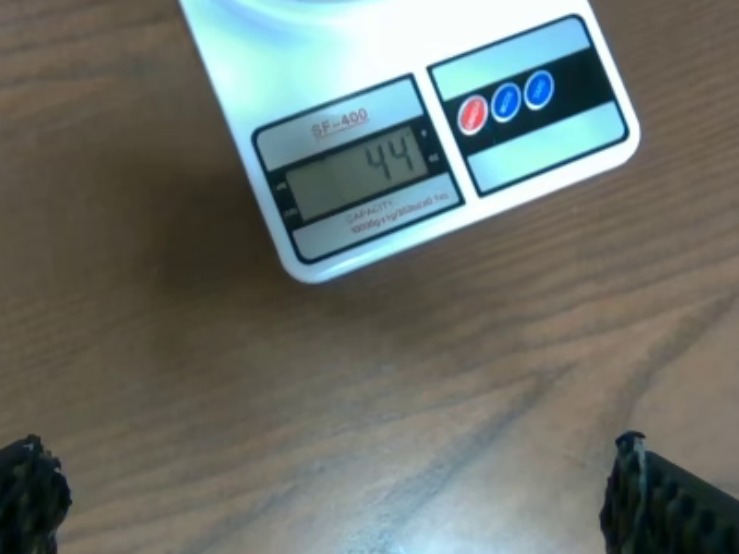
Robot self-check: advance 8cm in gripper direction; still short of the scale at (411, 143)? Yes.
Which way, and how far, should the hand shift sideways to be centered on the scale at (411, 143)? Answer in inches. 1.1in right.
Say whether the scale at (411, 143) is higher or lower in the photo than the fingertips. Higher.
